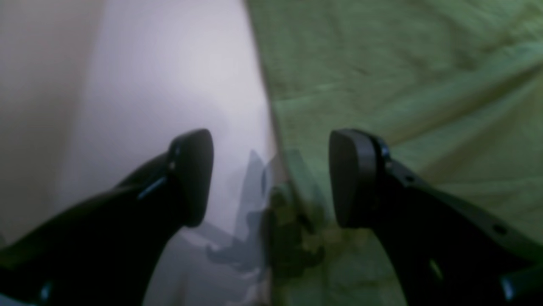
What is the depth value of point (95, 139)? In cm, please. 17.5 centimetres.
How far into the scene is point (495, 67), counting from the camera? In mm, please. 156 millimetres.
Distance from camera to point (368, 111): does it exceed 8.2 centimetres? Yes.
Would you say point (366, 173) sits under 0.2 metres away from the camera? Yes.
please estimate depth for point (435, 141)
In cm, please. 16.1 centimetres.
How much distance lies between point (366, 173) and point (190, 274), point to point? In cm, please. 17.3 centimetres.
